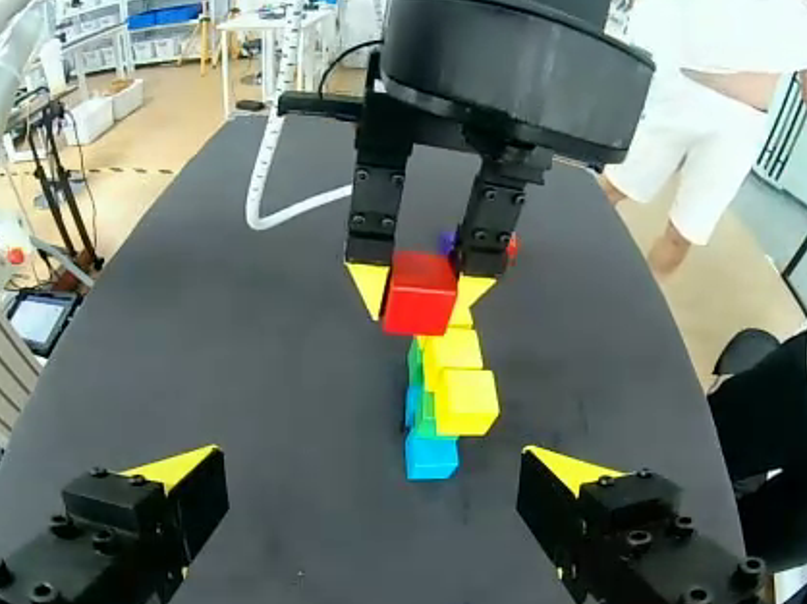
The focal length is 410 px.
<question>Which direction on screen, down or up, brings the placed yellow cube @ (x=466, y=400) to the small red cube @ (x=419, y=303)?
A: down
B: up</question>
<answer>B</answer>
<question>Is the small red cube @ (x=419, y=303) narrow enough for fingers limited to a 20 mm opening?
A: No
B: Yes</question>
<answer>A</answer>
